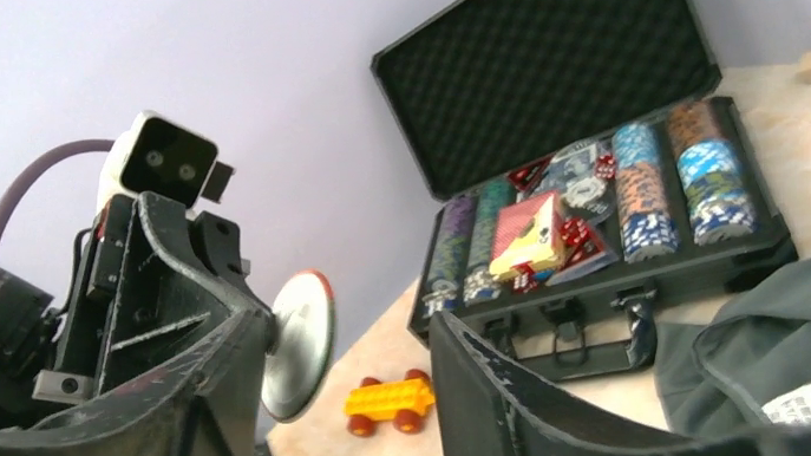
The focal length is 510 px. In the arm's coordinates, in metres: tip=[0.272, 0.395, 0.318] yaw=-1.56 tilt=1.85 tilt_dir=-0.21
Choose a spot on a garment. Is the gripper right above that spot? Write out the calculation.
Garment: pixel (759, 367)
Spot straight below the gripper: (344, 320)
Error right in the image ≈ 0.124 m
Error up in the image ≈ 0.109 m, ignoring height (the point only appears below the landing spot because of the viewpoint)
Image right, in the arm's axes = (cos(yaw), sin(yaw)) = (cos(-1.56), sin(-1.56)) = (0.011, -1.000)
Image up, in the arm's axes = (-sin(yaw), cos(yaw)) = (1.000, 0.011)
Move = error right × image right + error up × image up = 0.124 × (0.011, -1.000) + 0.109 × (1.000, 0.011) = (0.110, -0.123) m
New position = tip + move = (0.272, 0.395) + (0.110, -0.123) = (0.382, 0.272) m
Length of the move = √(0.110² + (-0.123)²) = 0.165 m
Lined up (within 0.02 m)? 0.165 ≥ 0.02, so no
